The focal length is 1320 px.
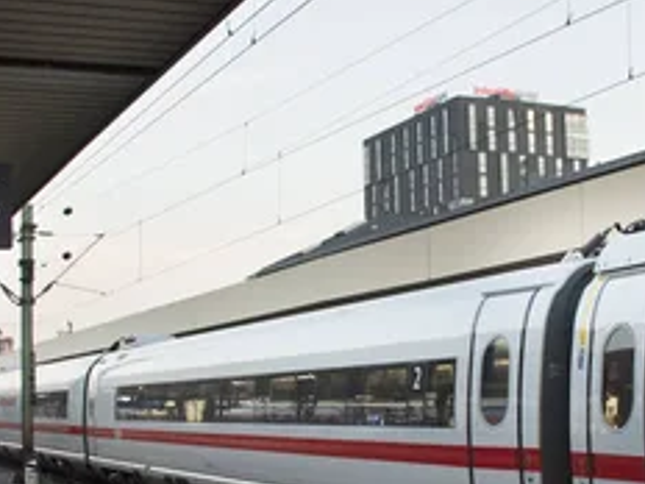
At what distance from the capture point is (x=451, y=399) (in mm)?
12171

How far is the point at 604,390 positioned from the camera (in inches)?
384

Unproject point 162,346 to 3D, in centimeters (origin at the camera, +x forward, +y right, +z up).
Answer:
(2408, -289, -191)

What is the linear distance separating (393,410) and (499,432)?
2.31 meters

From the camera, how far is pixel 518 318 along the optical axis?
11.3m

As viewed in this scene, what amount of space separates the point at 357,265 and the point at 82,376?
8076 mm

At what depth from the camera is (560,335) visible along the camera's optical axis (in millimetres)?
10739

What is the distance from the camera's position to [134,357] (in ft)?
84.1

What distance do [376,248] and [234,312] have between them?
8084 millimetres

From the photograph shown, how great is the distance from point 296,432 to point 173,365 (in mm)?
6625

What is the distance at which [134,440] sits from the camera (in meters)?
24.1

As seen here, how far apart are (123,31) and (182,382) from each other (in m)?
12.2

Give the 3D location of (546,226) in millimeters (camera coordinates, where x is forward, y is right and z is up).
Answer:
(17890, 3064, 207)

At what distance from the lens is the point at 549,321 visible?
10.8 m

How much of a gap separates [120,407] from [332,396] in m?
11.0

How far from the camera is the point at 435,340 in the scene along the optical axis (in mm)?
12737

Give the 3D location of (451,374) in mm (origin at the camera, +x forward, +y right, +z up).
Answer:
(12277, 1217, -1242)

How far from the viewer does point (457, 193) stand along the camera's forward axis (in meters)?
66.8
